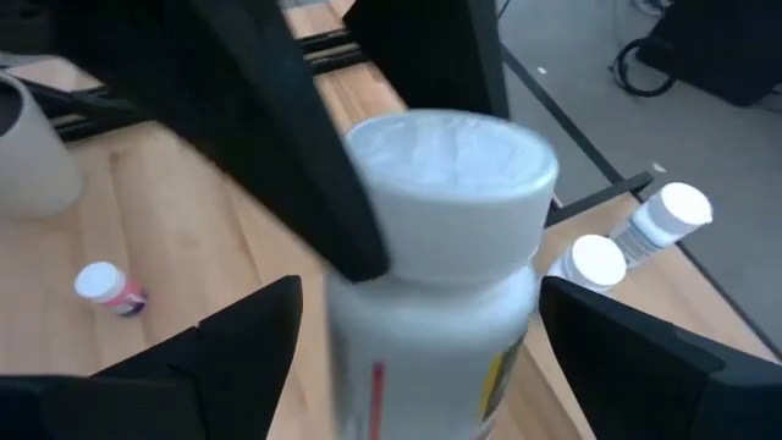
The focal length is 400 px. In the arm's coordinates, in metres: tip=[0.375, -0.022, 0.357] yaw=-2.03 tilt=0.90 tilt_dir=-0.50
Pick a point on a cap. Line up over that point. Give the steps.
Cap: at (99, 282)
Where the gripper would land: (426, 291)
Offset right in the picture ≈ -0.283 m
Offset up in the picture ≈ 0.108 m
Picture right, in the arm's axes = (cos(yaw), sin(yaw)) = (cos(-2.03), sin(-2.03)) = (-0.443, -0.896)
Picture up, in the arm's axes = (-sin(yaw), cos(yaw)) = (0.896, -0.443)
Move = offset right × picture right + offset up × picture up = -0.283 × (-0.443, -0.896) + 0.108 × (0.896, -0.443) = (0.222, 0.206) m
Goal = tip + move = (0.375, -0.022) + (0.222, 0.206) = (0.597, 0.184) m
Distance to move = √(0.222² + 0.206²) = 0.303 m
Already lined up (within 0.02 m)? 0.303 ≥ 0.02, so no
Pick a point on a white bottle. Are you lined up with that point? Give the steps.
White bottle: at (675, 213)
Where the gripper would land: (426, 291)
Offset right in the picture ≈ 0.219 m
Offset up in the picture ≈ 0.125 m
Picture right, in the arm's axes = (cos(yaw), sin(yaw)) = (cos(-2.03), sin(-2.03)) = (-0.443, -0.896)
Picture up, in the arm's axes = (-sin(yaw), cos(yaw)) = (0.896, -0.443)
Move = offset right × picture right + offset up × picture up = 0.219 × (-0.443, -0.896) + 0.125 × (0.896, -0.443) = (0.015, -0.252) m
Goal = tip + move = (0.375, -0.022) + (0.015, -0.252) = (0.390, -0.274) m
Distance to move = √(0.015² + (-0.252)²) = 0.252 m
Lined up (within 0.02 m)? 0.252 ≥ 0.02, so no
